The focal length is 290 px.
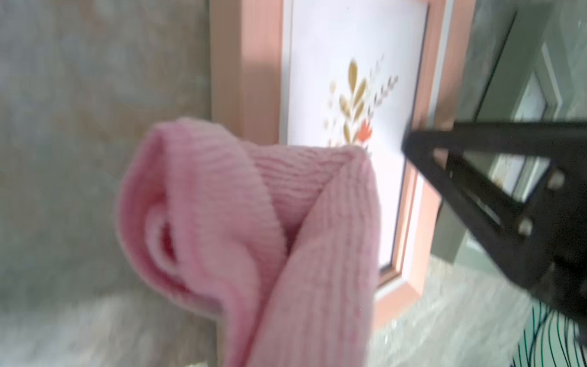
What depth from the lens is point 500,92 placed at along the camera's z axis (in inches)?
8.94

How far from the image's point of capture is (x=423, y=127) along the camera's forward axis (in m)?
0.17

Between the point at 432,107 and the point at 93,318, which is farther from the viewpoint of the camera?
the point at 432,107

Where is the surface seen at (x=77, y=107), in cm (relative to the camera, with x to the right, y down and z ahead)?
(-6.3, -2.0, 7.7)

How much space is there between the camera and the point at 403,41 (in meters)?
0.14

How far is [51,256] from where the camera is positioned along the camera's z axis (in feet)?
0.28

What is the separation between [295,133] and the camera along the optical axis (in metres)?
0.11

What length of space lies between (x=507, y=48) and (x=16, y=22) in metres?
0.29

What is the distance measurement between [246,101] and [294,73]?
2.6 centimetres

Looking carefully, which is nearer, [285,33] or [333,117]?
[285,33]

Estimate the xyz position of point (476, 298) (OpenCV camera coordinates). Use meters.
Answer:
(0.202, 0.118, 0.358)

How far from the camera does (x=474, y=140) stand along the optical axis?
0.473 feet

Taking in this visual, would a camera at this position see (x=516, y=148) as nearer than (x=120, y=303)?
No

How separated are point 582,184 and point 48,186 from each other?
186 mm

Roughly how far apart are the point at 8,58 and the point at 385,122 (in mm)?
146

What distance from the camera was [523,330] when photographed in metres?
0.57

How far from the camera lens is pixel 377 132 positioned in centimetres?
14.9
